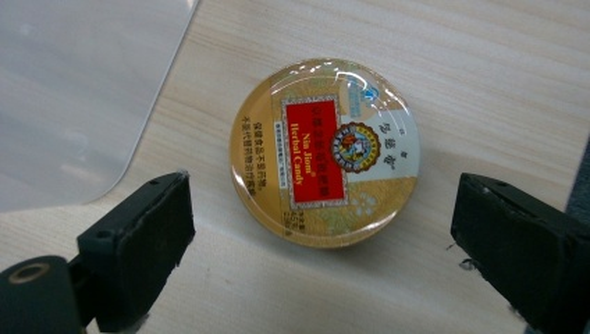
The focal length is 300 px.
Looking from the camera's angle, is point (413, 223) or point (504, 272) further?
point (413, 223)

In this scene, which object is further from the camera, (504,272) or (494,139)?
(494,139)

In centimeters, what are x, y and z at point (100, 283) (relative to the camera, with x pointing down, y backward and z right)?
(2.3, -6.0, -3.9)

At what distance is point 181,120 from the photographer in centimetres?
14.0

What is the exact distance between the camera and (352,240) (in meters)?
0.106

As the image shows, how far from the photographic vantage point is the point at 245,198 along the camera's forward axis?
110 millimetres

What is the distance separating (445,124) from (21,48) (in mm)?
204

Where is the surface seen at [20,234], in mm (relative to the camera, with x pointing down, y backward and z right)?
(31, -140, -128)

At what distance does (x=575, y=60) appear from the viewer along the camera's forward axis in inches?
5.21

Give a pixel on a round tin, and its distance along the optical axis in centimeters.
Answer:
(324, 150), 10.9 centimeters

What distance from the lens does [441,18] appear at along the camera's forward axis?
137 millimetres

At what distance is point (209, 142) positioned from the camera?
138 mm

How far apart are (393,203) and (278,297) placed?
0.066 metres

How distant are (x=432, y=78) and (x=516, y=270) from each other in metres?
0.092

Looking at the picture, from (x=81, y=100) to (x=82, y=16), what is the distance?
0.042 metres

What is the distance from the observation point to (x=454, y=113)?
0.134 meters

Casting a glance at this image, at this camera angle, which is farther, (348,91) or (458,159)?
(458,159)

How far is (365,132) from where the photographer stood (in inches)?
4.28
